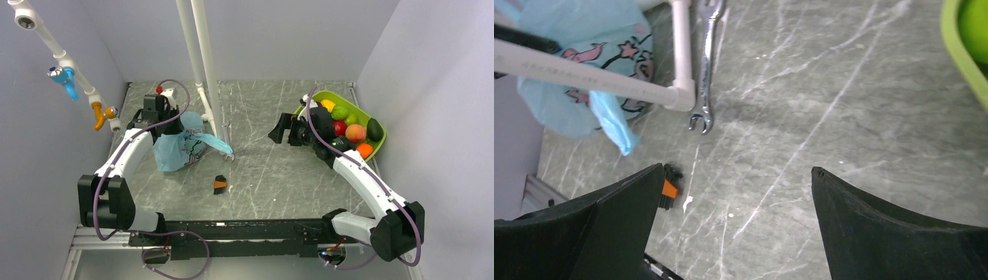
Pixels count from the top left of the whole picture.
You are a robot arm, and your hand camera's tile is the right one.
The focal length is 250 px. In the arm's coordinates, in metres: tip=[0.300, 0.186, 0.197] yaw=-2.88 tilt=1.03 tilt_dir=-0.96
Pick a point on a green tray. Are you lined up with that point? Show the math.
Green tray: pixel (960, 50)
Where the gripper would land if it went straight down: (817, 163)
Gap right in the picture: about 0.127 m
Gap up in the picture: about 0.086 m
Picture right, in the arm's axes = (cos(yaw), sin(yaw)) = (cos(-2.88), sin(-2.88)) = (-0.966, -0.259)
Picture up, in the arm's axes = (-sin(yaw), cos(yaw)) = (0.259, -0.966)
Move = gap right * picture right + gap up * picture up = 0.127 * (-0.966, -0.259) + 0.086 * (0.259, -0.966) = (-0.100, -0.116) m
New position = tip + move = (0.300, 0.186) + (-0.100, -0.116) = (0.200, 0.070) m
Length of the move = sqrt((-0.100)^2 + (-0.116)^2) = 0.153 m
Lined up (within 0.02 m)? 0.153 >= 0.02, so no
